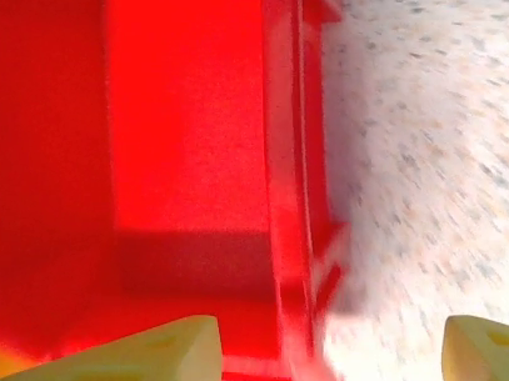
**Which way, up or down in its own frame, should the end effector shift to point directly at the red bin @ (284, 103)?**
up

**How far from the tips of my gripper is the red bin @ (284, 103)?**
5.9 cm

